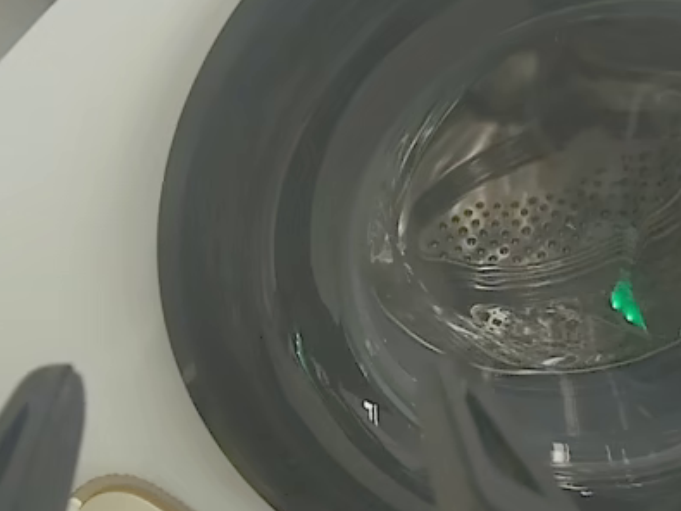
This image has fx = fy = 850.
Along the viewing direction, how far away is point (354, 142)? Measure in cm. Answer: 44.2cm
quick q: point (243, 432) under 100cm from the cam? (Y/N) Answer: Y
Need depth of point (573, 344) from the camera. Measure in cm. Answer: 54.7cm
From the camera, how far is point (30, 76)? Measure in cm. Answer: 42.2cm
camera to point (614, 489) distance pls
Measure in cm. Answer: 53.4cm
